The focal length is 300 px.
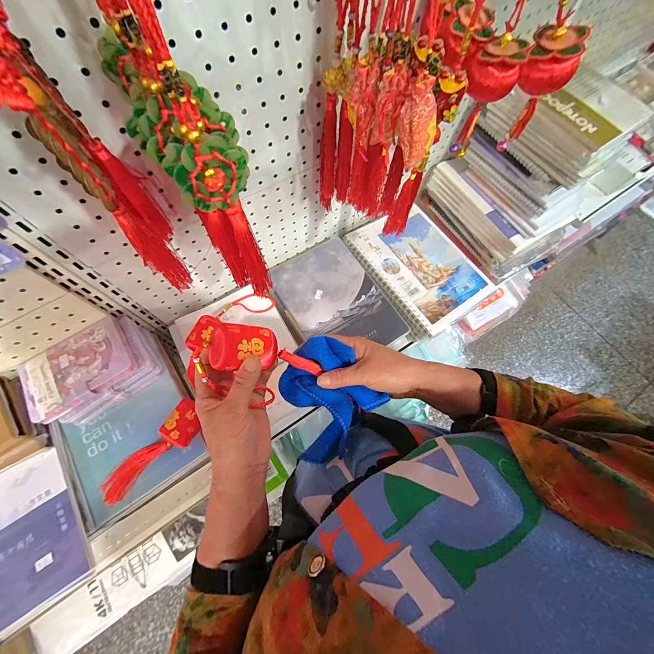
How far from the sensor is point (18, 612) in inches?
15.13

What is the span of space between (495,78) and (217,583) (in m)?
0.568

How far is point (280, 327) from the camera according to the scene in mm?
572

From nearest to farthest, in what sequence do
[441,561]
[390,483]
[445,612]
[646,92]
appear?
[445,612], [441,561], [390,483], [646,92]

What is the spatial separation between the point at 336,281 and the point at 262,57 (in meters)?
0.361

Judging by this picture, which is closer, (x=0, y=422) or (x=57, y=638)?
(x=0, y=422)

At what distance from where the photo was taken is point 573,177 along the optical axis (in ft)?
1.607

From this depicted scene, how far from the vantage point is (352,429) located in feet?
1.374

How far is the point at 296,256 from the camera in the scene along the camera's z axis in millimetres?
634

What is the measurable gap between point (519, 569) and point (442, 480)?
72 mm

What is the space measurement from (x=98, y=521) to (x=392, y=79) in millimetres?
665

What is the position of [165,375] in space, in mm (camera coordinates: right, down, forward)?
(-272, 81, 504)

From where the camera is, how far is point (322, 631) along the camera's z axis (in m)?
0.183

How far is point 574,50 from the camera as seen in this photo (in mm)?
290

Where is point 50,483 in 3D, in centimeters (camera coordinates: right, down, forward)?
(-39.8, 22.5, 43.0)

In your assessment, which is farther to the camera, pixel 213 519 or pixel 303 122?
pixel 303 122

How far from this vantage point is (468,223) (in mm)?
665

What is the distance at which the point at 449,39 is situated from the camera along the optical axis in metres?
0.322

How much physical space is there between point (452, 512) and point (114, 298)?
0.510 metres

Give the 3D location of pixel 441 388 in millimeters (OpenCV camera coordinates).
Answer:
(134, 71, 347)

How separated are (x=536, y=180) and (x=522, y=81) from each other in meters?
0.265

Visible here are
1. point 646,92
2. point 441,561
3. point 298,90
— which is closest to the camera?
point 441,561

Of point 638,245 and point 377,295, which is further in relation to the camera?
point 638,245
